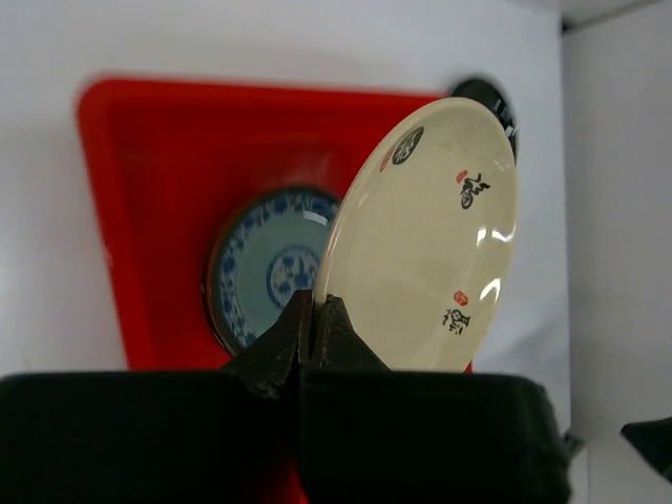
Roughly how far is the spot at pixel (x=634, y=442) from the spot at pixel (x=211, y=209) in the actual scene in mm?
443
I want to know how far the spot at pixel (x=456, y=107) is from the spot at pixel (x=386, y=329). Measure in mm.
97
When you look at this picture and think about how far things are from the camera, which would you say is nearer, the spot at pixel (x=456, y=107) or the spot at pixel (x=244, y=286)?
spot at pixel (x=456, y=107)
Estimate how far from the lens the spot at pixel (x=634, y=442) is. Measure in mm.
391
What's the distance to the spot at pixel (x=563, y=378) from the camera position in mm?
720
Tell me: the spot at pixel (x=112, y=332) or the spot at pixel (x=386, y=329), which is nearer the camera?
spot at pixel (x=386, y=329)
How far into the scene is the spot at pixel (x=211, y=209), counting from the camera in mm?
312
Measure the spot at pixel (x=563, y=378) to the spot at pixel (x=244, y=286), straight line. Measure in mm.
655
